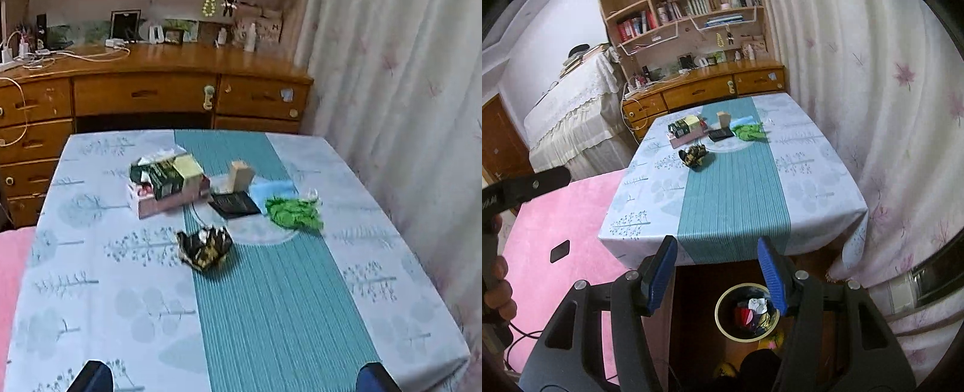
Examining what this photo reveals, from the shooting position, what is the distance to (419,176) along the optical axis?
0.90m

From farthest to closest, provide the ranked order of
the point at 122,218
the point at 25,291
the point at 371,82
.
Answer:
1. the point at 371,82
2. the point at 122,218
3. the point at 25,291

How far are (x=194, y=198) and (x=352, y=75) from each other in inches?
33.62

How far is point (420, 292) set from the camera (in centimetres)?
63.4

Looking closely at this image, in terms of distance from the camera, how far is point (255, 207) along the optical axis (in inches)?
28.93

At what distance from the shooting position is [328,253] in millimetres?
670

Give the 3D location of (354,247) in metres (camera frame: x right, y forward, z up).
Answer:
(0.238, 0.700, -0.101)

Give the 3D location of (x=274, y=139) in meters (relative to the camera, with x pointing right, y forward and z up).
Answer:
(0.099, 1.040, 0.169)

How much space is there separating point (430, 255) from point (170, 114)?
1.15m

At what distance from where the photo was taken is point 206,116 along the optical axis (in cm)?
152.4

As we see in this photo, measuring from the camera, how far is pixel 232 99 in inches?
59.19

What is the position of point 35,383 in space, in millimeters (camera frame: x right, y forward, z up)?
(-277, 356, -237)

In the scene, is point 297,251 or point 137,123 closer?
point 297,251

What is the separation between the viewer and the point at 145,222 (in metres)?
0.66

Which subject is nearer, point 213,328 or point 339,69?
point 213,328

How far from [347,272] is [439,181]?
42.7cm

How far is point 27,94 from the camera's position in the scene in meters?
1.23

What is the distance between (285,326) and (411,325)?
25.4cm

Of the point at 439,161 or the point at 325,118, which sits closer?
the point at 439,161

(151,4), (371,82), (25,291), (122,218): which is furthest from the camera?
(151,4)

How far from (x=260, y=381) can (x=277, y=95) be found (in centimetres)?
132.2

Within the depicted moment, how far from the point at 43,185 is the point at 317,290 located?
55.49 inches

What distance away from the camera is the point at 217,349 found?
1.509ft
